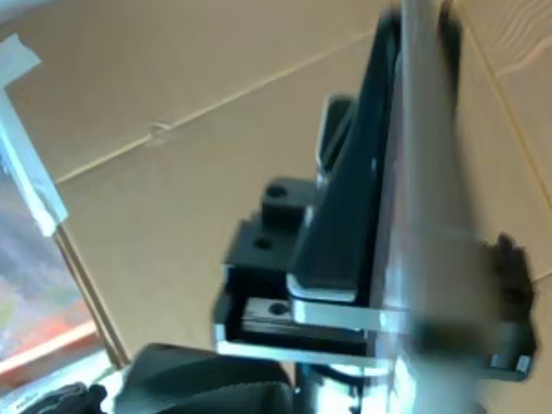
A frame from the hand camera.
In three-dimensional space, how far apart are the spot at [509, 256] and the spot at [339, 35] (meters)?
~0.593 meters
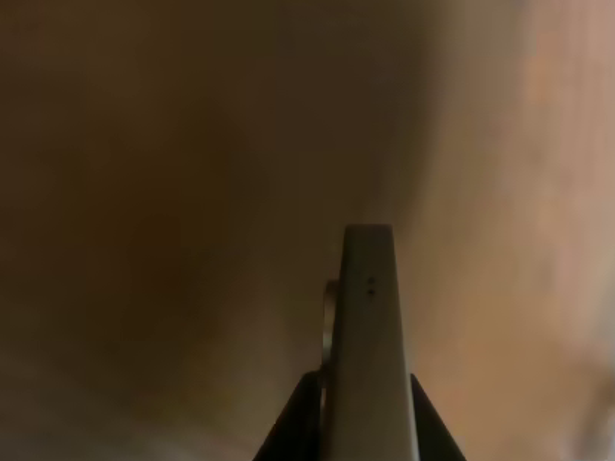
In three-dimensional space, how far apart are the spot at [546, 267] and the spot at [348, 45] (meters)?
~0.174 meters
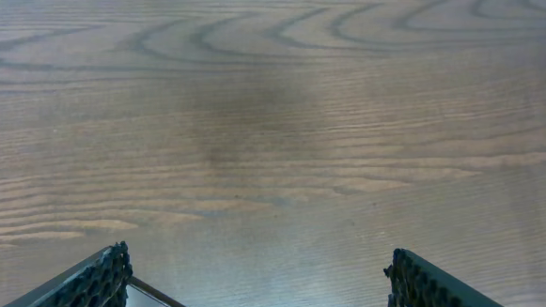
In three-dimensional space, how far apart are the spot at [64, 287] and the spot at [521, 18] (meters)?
~0.677 meters
